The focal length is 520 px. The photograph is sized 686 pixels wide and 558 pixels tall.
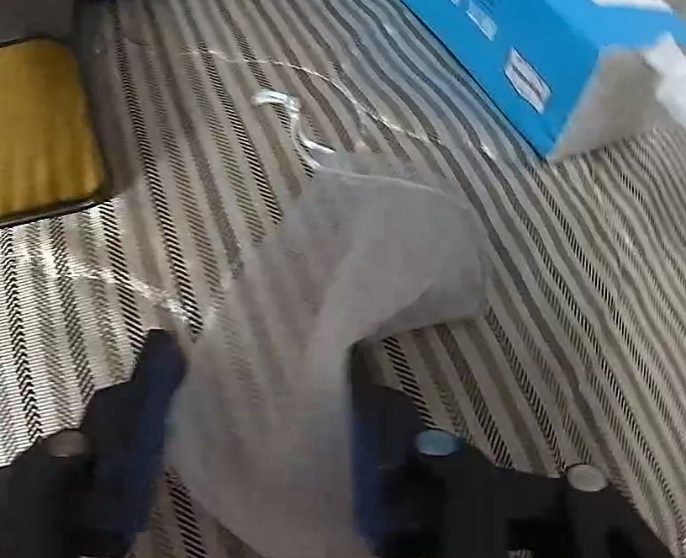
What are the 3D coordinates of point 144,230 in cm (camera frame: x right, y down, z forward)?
(-5.6, -1.3, 13.7)

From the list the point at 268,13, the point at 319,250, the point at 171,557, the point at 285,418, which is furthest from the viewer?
the point at 268,13

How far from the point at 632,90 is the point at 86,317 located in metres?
0.194

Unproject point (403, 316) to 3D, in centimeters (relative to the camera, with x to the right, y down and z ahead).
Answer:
(1.6, 1.0, 13.9)

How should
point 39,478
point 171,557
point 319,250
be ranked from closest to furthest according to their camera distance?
point 39,478
point 171,557
point 319,250

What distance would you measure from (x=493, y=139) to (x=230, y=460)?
140 mm

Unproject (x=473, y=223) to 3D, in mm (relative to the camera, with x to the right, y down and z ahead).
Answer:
(42, -17, 161)

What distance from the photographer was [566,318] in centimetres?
15.2

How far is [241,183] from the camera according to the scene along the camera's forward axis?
15.2cm

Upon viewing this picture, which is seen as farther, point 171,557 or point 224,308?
point 224,308

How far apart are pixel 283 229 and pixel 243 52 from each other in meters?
0.083

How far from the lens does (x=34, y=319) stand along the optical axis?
11.8cm

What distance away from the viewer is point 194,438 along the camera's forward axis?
0.114 m

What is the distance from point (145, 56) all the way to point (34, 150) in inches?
3.22

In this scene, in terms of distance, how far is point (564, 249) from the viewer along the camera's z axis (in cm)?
16.6

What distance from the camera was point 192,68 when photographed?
0.174m

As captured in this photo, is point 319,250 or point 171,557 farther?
point 319,250

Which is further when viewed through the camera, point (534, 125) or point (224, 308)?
point (534, 125)

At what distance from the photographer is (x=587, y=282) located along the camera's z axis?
16.2 cm

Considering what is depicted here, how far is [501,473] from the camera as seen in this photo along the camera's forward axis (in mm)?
84

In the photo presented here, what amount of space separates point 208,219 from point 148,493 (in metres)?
0.087

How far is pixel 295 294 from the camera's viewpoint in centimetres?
13.7

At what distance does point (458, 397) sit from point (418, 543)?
0.211 feet
